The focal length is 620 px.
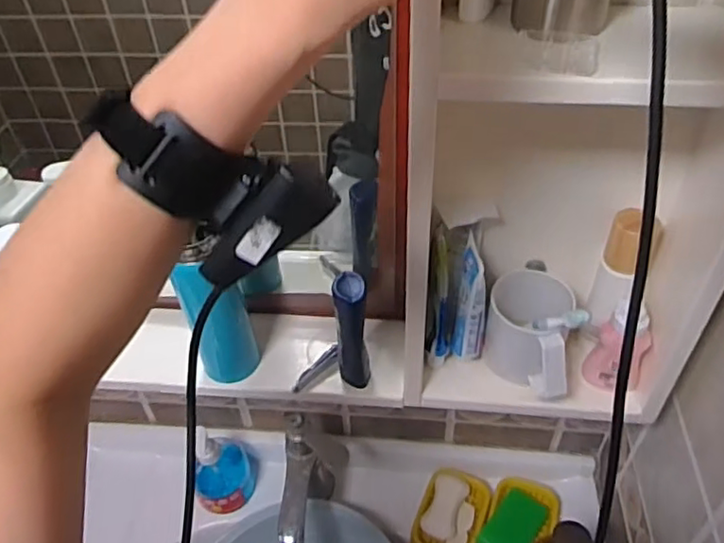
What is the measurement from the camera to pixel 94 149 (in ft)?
0.840

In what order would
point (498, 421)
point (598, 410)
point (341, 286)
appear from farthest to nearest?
point (498, 421) → point (598, 410) → point (341, 286)

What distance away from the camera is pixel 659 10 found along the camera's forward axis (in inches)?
9.27

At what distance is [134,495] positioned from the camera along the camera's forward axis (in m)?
0.907

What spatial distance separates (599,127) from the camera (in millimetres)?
593

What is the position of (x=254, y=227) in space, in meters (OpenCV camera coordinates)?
(-0.048, -0.020, 0.278)

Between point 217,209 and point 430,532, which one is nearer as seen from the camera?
point 217,209

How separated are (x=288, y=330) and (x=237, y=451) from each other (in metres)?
0.303

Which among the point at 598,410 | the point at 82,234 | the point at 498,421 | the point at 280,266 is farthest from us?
the point at 498,421

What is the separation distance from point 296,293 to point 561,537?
40.1 centimetres

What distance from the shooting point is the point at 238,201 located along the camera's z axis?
0.277 m

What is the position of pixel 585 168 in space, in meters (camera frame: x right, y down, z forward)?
(0.219, -0.101, 0.610)

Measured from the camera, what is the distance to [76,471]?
0.941 feet

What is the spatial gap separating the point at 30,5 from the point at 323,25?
2.684 metres

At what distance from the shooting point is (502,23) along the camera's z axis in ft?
1.482

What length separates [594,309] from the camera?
621 mm

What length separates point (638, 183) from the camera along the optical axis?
1.986 feet

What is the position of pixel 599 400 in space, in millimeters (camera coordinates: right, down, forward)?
(244, 133, 640)

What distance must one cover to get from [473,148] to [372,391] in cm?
27.0

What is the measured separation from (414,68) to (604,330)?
34.8cm

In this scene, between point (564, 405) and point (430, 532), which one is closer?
point (564, 405)

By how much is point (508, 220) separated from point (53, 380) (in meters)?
0.463

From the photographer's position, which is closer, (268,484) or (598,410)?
(598,410)
